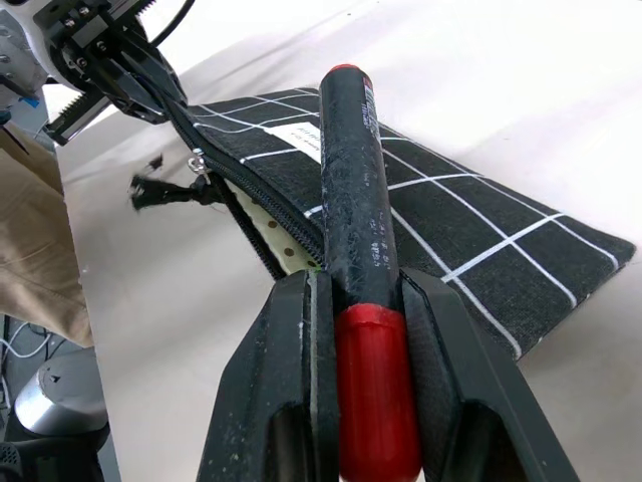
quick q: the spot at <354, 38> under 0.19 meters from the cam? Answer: No
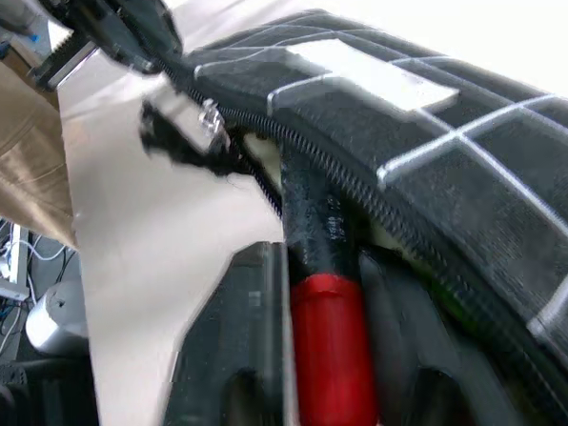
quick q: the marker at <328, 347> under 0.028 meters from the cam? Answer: No
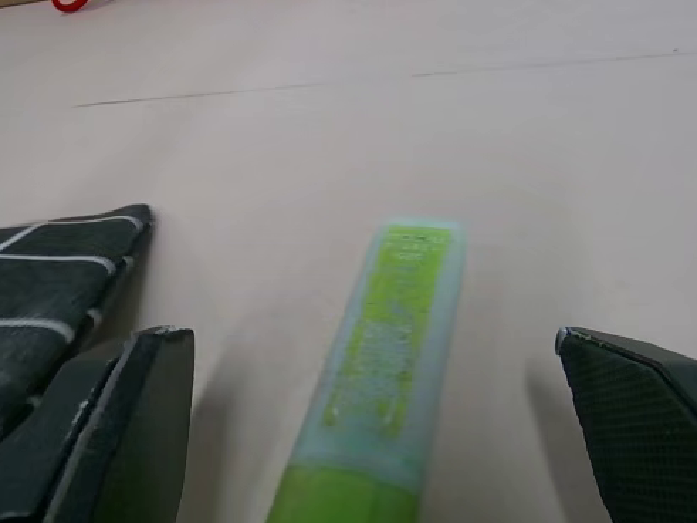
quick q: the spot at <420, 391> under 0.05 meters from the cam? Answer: No
